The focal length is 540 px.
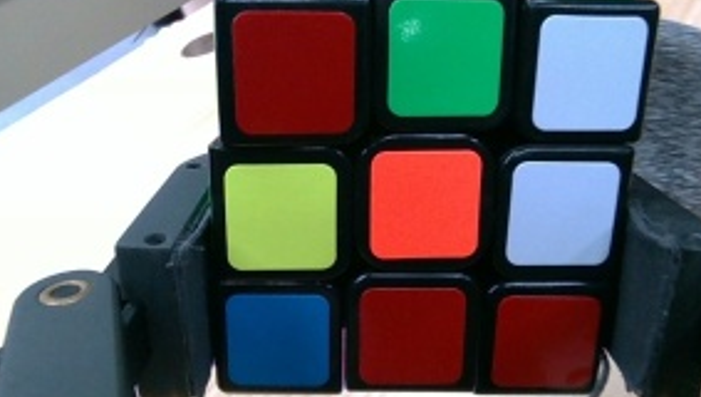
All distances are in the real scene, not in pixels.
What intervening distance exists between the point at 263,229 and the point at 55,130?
39.6 cm

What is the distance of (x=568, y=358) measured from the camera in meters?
0.084

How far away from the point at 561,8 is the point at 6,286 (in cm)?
29.7

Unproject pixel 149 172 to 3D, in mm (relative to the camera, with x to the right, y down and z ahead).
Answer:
(-121, -16, 322)

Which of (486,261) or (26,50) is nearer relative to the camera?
(486,261)

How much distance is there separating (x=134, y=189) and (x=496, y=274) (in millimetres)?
273

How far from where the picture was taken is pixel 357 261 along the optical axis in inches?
3.33

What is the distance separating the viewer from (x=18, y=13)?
136.8cm

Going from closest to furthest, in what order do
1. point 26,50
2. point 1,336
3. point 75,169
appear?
point 1,336
point 75,169
point 26,50

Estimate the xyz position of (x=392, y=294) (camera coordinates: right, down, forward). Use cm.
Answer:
(0.6, 1.4, 8.3)

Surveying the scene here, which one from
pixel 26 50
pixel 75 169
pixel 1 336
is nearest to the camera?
pixel 1 336

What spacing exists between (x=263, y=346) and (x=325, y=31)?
48 mm

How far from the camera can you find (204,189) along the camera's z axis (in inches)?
3.52

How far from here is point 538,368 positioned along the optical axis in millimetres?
84

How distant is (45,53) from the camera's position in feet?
4.746

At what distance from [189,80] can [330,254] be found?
1.196 ft

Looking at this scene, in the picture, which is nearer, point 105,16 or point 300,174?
point 300,174

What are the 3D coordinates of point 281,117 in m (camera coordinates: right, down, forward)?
(-0.010, -0.012, 0.077)

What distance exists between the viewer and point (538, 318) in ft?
0.270

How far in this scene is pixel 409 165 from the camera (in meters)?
0.079

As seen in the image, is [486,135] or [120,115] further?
[120,115]

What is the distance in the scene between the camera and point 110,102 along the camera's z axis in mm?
419

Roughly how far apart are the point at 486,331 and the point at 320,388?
28 millimetres
